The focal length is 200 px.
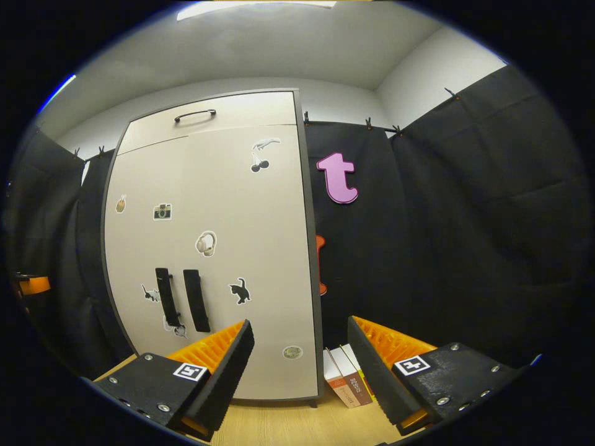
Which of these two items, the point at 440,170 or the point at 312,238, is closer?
the point at 312,238

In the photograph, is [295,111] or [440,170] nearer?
[295,111]

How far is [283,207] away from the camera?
407 millimetres

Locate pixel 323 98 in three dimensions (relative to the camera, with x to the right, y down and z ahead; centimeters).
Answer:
(30.7, -165.8, 188.6)

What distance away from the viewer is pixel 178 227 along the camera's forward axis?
0.38m

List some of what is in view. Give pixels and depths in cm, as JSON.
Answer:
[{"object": "drawer handle", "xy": [194, 114], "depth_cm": 45.2}]

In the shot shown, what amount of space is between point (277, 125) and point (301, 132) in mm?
66

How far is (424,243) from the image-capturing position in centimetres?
89.3

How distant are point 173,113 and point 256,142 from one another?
35.8cm

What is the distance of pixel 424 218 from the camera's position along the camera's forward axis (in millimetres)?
918

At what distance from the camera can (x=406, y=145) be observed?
41.85 inches

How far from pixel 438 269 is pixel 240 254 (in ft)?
3.10

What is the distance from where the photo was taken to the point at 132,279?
1.158 feet

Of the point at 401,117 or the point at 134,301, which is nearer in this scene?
the point at 134,301

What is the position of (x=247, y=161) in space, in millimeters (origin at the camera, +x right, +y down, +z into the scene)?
(-111, -156, 416)

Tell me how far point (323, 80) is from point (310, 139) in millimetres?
1919

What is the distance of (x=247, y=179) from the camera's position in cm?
40.8

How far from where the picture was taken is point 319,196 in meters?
0.95
